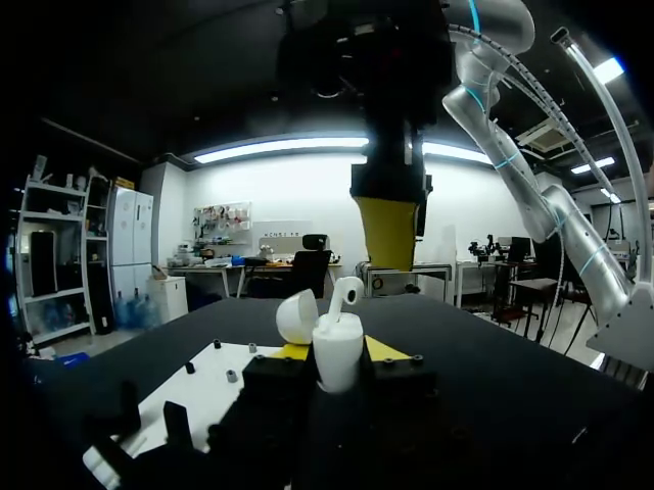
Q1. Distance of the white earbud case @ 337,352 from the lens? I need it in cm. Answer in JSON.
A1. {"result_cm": 9.4}

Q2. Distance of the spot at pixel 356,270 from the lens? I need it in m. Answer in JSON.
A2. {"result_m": 2.924}

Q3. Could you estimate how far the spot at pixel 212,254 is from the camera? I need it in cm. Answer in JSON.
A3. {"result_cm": 298.2}

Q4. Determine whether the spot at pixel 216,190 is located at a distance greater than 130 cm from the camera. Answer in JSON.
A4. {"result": true}

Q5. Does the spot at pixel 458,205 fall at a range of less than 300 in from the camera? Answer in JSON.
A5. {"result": true}

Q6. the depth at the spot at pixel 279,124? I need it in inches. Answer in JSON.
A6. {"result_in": 113.5}

